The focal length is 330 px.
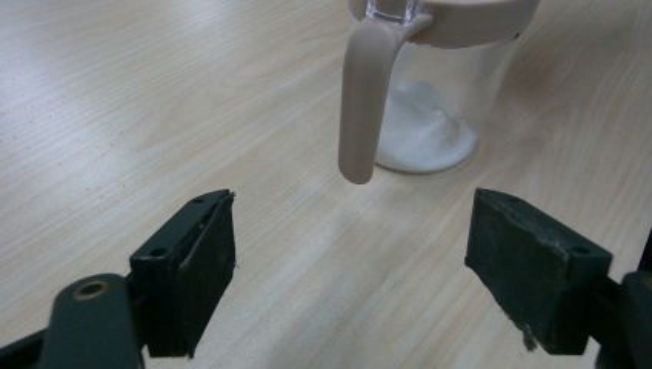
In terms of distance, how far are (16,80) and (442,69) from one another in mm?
316

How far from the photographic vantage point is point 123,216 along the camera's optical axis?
17.5 cm

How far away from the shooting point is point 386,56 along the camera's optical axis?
11.2 centimetres

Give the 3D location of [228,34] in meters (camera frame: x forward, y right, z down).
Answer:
(0.298, -0.088, -0.135)

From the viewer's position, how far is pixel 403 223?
167 mm

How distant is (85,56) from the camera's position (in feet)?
0.921

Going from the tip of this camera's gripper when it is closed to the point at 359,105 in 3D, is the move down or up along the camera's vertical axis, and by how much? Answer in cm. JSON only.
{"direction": "up", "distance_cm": 3.7}

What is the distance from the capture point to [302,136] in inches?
8.29

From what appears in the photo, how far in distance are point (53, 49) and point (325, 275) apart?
318mm

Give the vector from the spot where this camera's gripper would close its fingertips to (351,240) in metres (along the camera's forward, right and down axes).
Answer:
(0.049, 0.003, 0.020)

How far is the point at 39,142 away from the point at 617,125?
368mm

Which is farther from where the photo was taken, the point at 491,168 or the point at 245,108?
the point at 245,108

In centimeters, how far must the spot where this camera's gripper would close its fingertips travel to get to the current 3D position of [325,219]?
5.9

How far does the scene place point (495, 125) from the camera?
0.212 meters

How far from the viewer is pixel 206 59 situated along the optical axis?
0.273 meters

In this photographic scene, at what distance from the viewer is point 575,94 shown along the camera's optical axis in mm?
229

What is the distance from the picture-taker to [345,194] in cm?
18.0

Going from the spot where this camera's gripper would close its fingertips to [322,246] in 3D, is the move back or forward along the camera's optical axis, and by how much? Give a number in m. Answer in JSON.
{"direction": "forward", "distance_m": 0.047}

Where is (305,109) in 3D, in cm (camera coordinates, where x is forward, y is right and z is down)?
(22.7, -1.4, -5.1)

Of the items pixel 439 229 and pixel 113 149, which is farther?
pixel 113 149

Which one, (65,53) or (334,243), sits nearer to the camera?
(334,243)

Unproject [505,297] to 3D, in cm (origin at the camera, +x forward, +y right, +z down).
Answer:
(8.2, 4.4, 2.8)

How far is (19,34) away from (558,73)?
463 millimetres

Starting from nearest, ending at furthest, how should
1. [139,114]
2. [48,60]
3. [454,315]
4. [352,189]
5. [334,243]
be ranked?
[454,315], [334,243], [352,189], [139,114], [48,60]

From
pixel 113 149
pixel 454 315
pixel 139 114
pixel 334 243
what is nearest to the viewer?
pixel 454 315

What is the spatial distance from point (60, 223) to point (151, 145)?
0.065 metres

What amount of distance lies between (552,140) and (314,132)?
145mm
